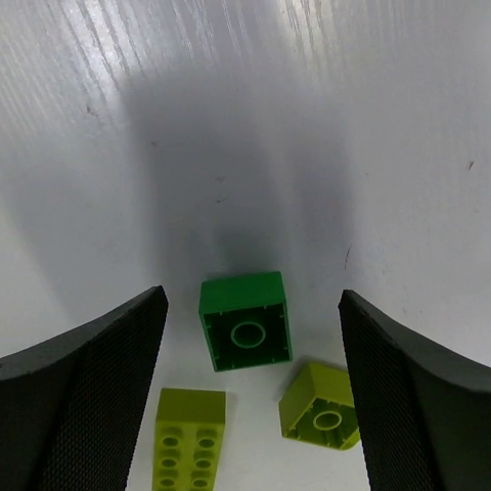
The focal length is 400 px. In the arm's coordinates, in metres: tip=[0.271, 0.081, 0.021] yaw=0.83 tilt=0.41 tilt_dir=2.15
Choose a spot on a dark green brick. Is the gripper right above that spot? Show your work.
Dark green brick: at (244, 331)
Where the gripper would land: (250, 295)
Error right in the image ≈ -0.002 m
Error up in the image ≈ -0.014 m
Image right, in the arm's axes = (cos(yaw), sin(yaw)) = (cos(0.83), sin(0.83)) = (0.675, 0.738)
Image up, in the arm's axes = (-sin(yaw), cos(yaw)) = (-0.738, 0.675)
Move = error right * image right + error up * image up = -0.002 * (0.675, 0.738) + (-0.014) * (-0.738, 0.675) = (0.009, -0.011) m
New position = tip + move = (0.271, 0.081) + (0.009, -0.011) = (0.280, 0.070) m
Distance to move = sqrt(0.009^2 + (-0.011)^2) = 0.014 m
Lined up (within 0.02 m)? 0.014 < 0.02, so yes
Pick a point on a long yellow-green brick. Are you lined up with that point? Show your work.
Long yellow-green brick: at (188, 441)
Where the gripper would land: (250, 295)
Error right in the image ≈ -0.029 m
Error up in the image ≈ -0.079 m
Image right, in the arm's axes = (cos(yaw), sin(yaw)) = (cos(0.83), sin(0.83)) = (0.675, 0.738)
Image up, in the arm's axes = (-sin(yaw), cos(yaw)) = (-0.738, 0.675)
Move = error right * image right + error up * image up = -0.029 * (0.675, 0.738) + (-0.079) * (-0.738, 0.675) = (0.039, -0.075) m
New position = tip + move = (0.271, 0.081) + (0.039, -0.075) = (0.310, 0.006) m
Distance to move = sqrt(0.039^2 + (-0.075)^2) = 0.085 m
Lined up (within 0.02 m)? 0.085 >= 0.02, so no
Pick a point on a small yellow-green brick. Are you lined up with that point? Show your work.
Small yellow-green brick: at (321, 414)
Where the gripper would land: (250, 295)
Error right in the image ≈ 0.032 m
Error up in the image ≈ -0.069 m
Image right, in the arm's axes = (cos(yaw), sin(yaw)) = (cos(0.83), sin(0.83)) = (0.675, 0.738)
Image up, in the arm's axes = (-sin(yaw), cos(yaw)) = (-0.738, 0.675)
Move = error right * image right + error up * image up = 0.032 * (0.675, 0.738) + (-0.069) * (-0.738, 0.675) = (0.073, -0.023) m
New position = tip + move = (0.271, 0.081) + (0.073, -0.023) = (0.344, 0.058) m
Distance to move = sqrt(0.073^2 + (-0.023)^2) = 0.077 m
Lined up (within 0.02 m)? 0.077 >= 0.02, so no
